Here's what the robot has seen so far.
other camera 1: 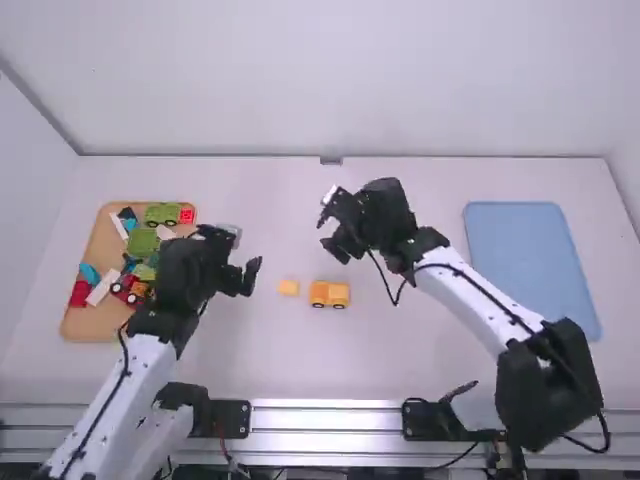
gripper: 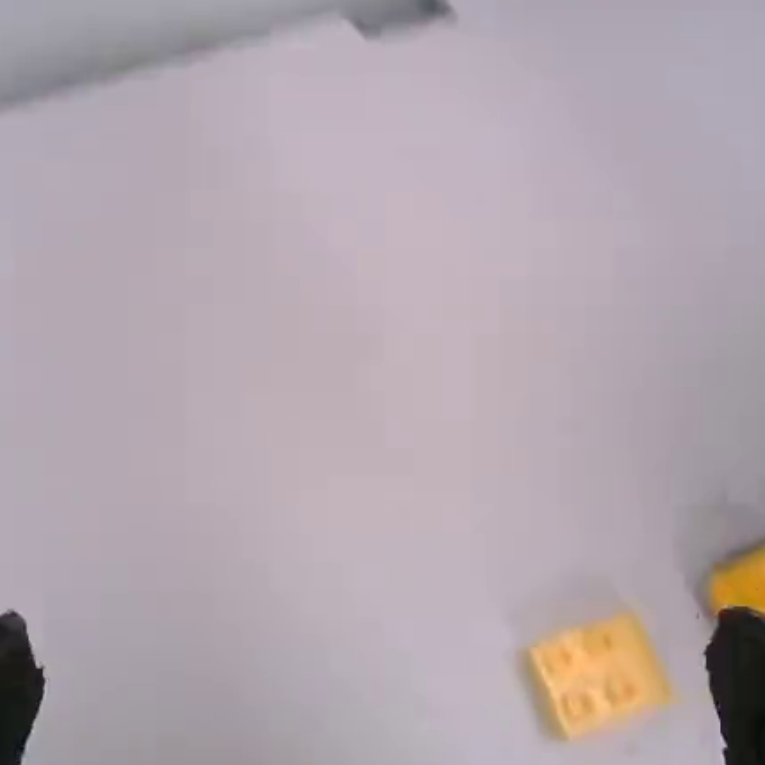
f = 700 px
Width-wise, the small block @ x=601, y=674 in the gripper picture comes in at 1.8 inches.
